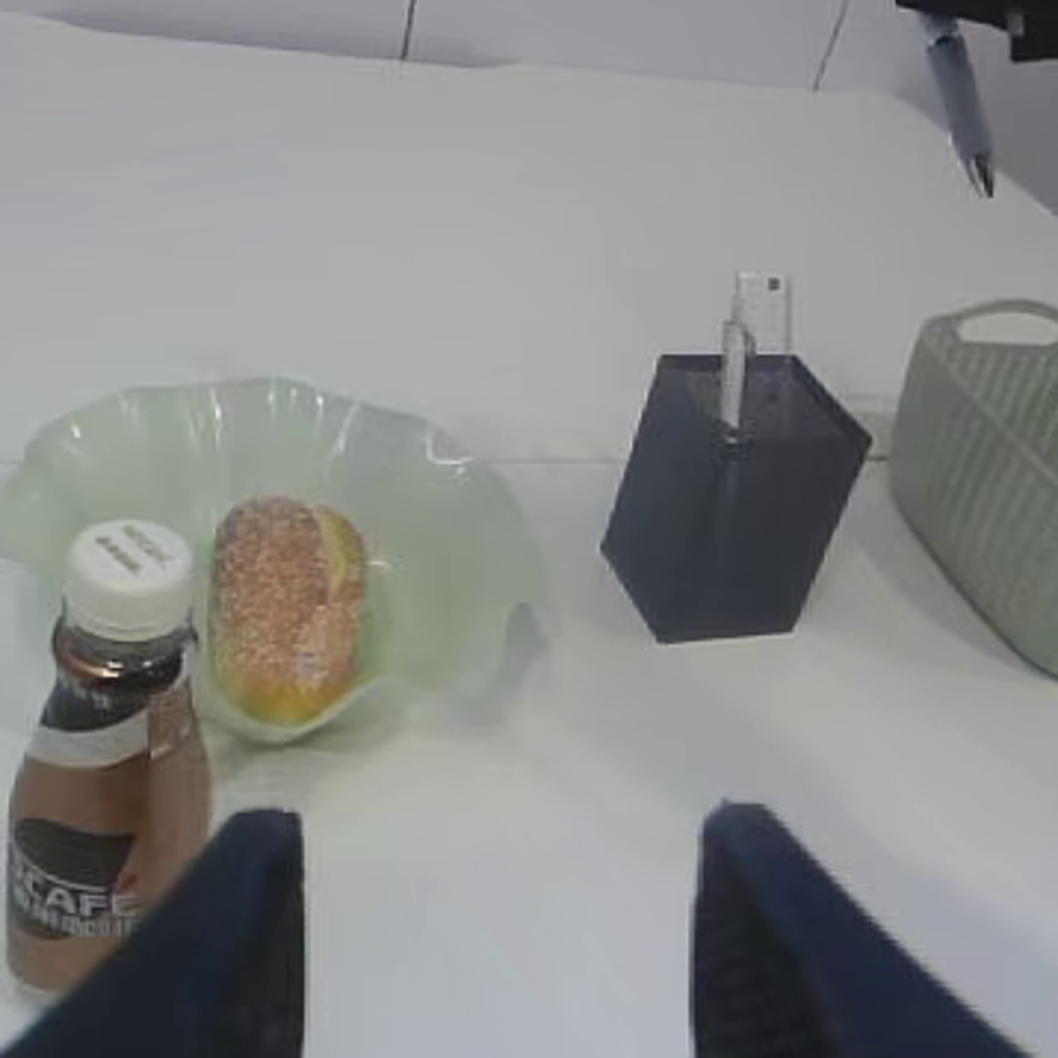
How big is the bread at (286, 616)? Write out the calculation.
Real span ≈ 9.0 cm
Opposite edges: (279, 723), (295, 501)
Span in the image = sqrt((295 - 279)^2 + (723 - 501)^2) = 223 px
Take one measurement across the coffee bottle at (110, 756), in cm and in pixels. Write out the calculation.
Real span ≈ 4.8 cm
Opposite edges: (28, 756), (205, 756)
Span in the image = 205 - 28 = 177 px
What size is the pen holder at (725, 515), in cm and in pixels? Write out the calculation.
Real span ≈ 13.4 cm
Opposite edges: (690, 638), (779, 356)
Span in the image = sqrt((779 - 690)^2 + (638 - 356)^2) = 296 px
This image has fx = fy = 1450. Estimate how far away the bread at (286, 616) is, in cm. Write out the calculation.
Depth = focal length * real span / span in the image = 1450 * 9.0 / 223 = 58.5 cm
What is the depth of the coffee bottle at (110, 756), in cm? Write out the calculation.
Depth = focal length * real span / span in the image = 1450 * 4.8 / 177 = 39.3 cm
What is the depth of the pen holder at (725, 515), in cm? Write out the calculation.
Depth = focal length * real span / span in the image = 1450 * 13.4 / 296 = 65.6 cm
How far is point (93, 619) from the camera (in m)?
0.368
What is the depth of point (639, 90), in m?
1.279
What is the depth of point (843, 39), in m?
1.345
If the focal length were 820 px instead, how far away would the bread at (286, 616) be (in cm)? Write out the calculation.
Depth = focal length * real span / span in the image = 820 * 9.0 / 223 = 33.1 cm
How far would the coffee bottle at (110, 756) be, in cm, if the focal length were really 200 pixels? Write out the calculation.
Depth = focal length * real span / span in the image = 200 * 4.8 / 177 = 5.4 cm
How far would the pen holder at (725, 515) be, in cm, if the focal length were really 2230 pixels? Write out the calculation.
Depth = focal length * real span / span in the image = 2230 * 13.4 / 296 = 101.0 cm
